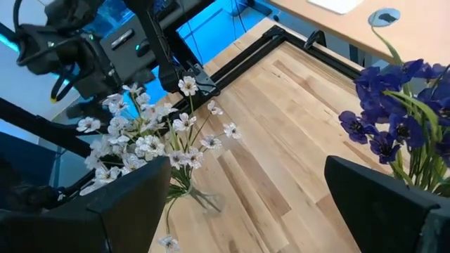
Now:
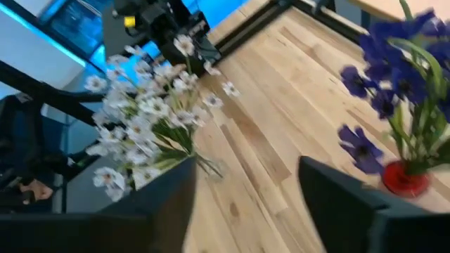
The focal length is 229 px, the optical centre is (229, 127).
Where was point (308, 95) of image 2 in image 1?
[304, 126]
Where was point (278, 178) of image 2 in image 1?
[277, 213]
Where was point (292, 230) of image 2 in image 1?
out of view
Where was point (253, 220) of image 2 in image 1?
out of view
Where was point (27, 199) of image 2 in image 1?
hidden
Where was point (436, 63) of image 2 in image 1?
[431, 112]
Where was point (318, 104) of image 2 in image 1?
[315, 135]
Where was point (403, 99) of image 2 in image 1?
[402, 143]
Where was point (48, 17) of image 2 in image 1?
hidden
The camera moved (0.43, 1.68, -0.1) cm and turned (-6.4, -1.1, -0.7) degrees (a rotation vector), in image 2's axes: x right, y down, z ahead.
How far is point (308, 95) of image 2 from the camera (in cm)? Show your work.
Match in image 1: (304, 126)
Lens distortion: small
Corrected for the turn = (304, 126) rotated by (6.4, 1.1, 0.7) degrees = (310, 101)
Disparity in y = 101 - 95 = 6 px, too small to triangulate
Estimated depth ≈ 56.5 cm
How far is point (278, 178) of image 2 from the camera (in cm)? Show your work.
Match in image 1: (277, 213)
Lens distortion: small
Corrected for the turn = (277, 213) rotated by (6.4, 1.1, 0.7) degrees = (279, 186)
Disparity in y = 186 - 178 = 8 px, too small to triangulate
Estimated depth ≈ 50.6 cm
